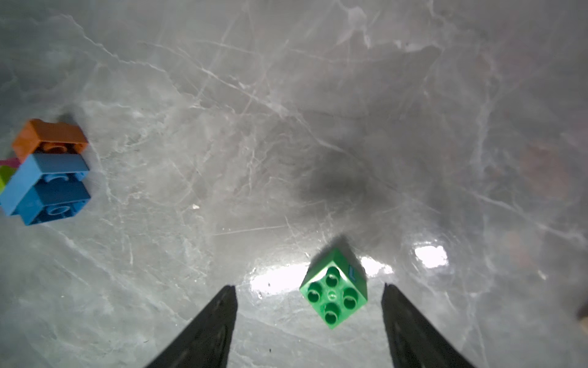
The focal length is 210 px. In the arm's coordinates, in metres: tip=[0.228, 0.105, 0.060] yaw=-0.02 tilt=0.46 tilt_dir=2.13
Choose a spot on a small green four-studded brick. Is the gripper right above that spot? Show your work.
Small green four-studded brick: at (333, 288)
Where the gripper would land: (325, 248)
Offset right in the picture ≈ 0.009 m
Offset up in the picture ≈ -0.014 m
Picture right, in the arm's axes = (cos(yaw), sin(yaw)) = (cos(-0.02), sin(-0.02)) = (1.000, -0.020)
Picture up, in the arm's axes = (-sin(yaw), cos(yaw)) = (0.020, 1.000)
Move = offset right × picture right + offset up × picture up = 0.009 × (1.000, -0.020) + (-0.014) × (0.020, 1.000) = (0.009, -0.014) m
Goal = tip + move = (0.228, 0.105) + (0.009, -0.014) = (0.237, 0.091) m
Distance to move = √(0.009² + (-0.014)²) = 0.017 m
Lined up (within 0.02 m)? 0.017 < 0.02, so yes
